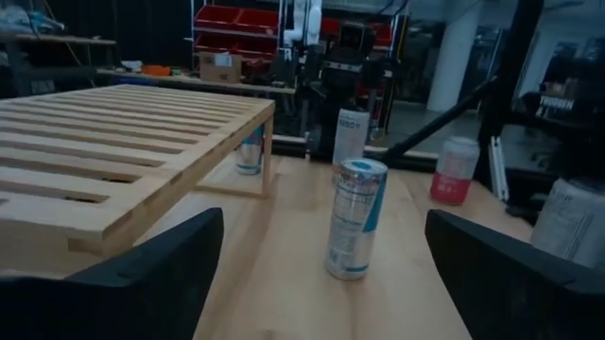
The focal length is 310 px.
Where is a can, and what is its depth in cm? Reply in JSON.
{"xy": [362, 174], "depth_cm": 31.3}
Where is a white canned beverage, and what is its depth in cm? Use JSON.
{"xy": [354, 119], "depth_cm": 54.4}
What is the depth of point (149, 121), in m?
0.283
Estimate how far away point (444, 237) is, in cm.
9.8
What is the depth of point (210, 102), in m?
0.408
